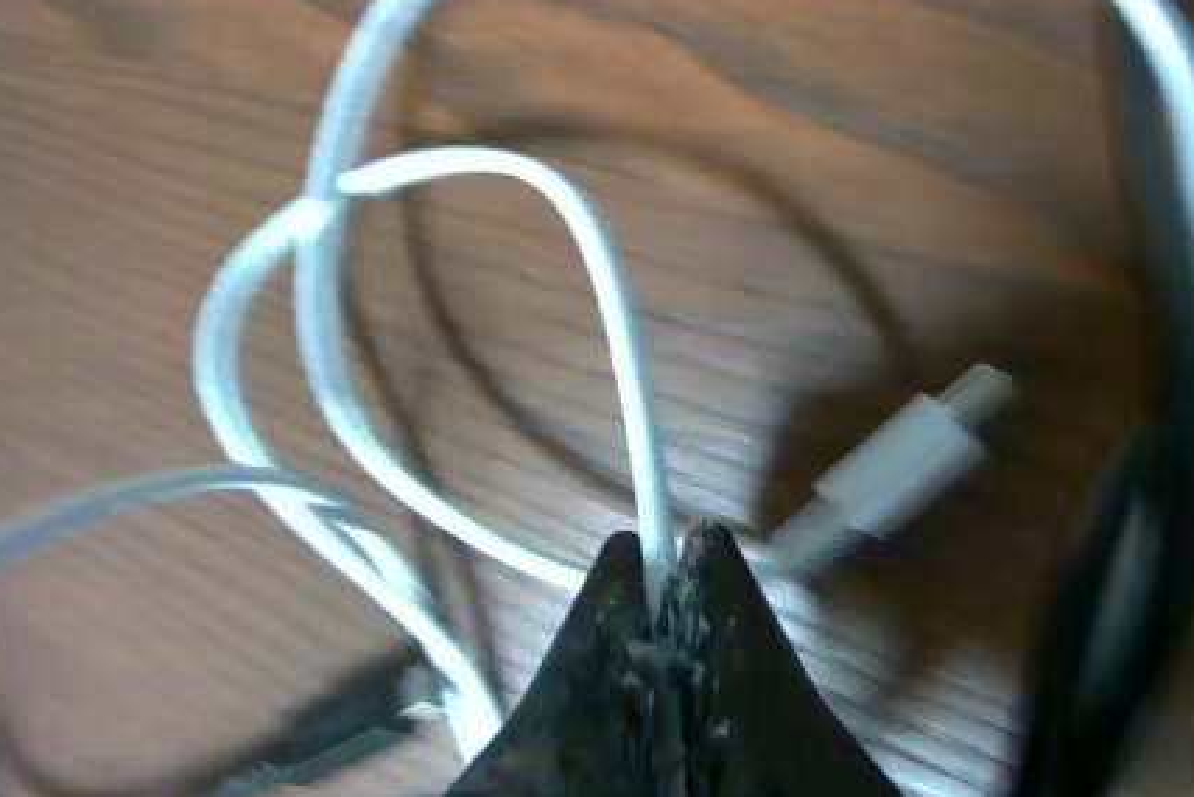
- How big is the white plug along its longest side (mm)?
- 36 millimetres
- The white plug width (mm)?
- 10 millimetres
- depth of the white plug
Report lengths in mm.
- 108 millimetres
